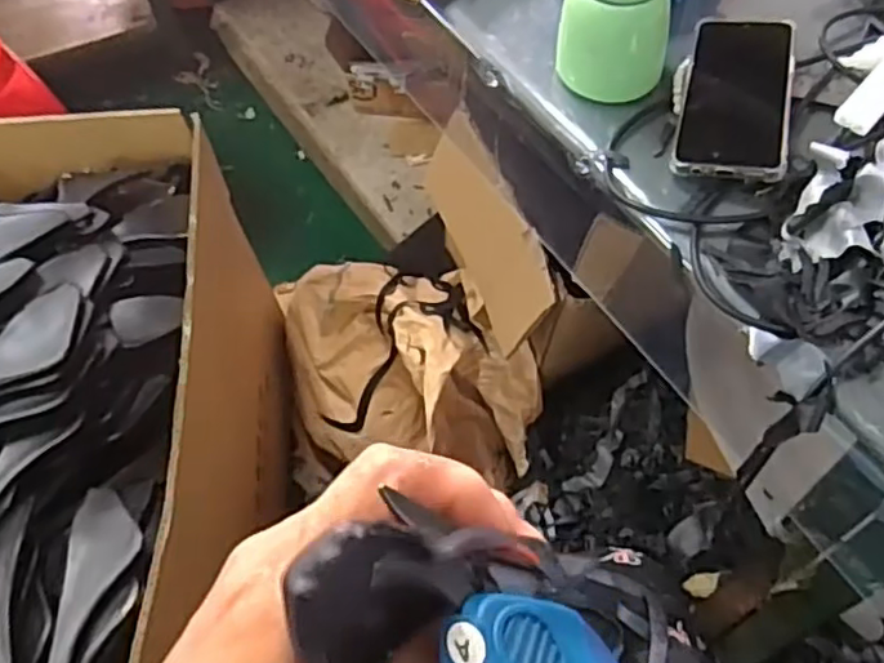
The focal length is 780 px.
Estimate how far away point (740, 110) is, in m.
0.563
